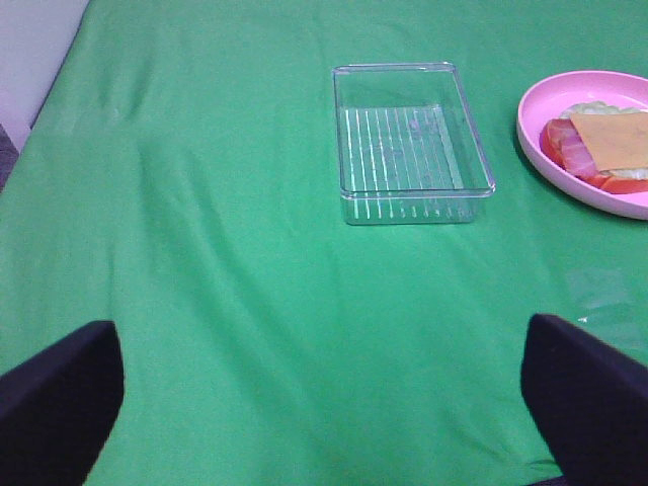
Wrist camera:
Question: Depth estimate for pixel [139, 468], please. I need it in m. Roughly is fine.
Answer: roughly 0.33 m

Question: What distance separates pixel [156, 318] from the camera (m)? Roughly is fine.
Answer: roughly 0.40 m

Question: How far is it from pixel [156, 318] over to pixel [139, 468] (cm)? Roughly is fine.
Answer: roughly 11 cm

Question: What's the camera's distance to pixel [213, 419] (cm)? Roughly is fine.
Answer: roughly 35 cm

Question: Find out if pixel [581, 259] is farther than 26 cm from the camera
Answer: yes

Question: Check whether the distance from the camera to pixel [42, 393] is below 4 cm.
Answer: no

